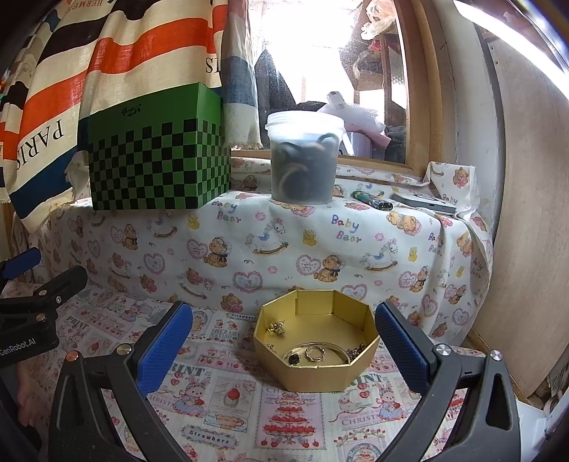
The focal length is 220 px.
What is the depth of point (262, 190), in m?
0.327
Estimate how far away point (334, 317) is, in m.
0.265
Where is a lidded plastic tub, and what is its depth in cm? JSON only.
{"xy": [304, 156], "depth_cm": 22.7}
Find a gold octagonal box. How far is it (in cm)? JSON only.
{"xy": [322, 370], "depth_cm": 15.1}
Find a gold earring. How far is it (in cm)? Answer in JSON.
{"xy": [276, 328], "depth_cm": 24.1}
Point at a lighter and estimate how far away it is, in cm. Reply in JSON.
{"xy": [372, 201], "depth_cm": 25.9}
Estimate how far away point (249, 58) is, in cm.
21.1
